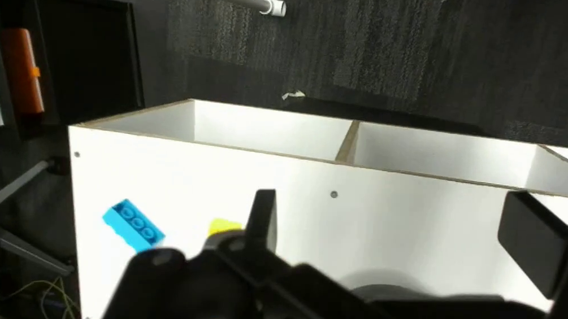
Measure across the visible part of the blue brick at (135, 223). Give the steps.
Real span ≈ 3.4 cm
Edges: (122, 238), (144, 215)
Span in pixels = √((144 - 122)² + (238 - 215)²) = 32 px
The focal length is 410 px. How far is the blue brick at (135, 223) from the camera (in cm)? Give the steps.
Distance = focal length · real span / span in pixels = 410 · 3.4 / 32 = 43.6 cm
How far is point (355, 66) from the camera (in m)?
1.183
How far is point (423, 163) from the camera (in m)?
0.710
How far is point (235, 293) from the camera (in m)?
0.111
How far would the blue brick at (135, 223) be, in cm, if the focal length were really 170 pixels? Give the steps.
Distance = focal length · real span / span in pixels = 170 · 3.4 / 32 = 18.1 cm
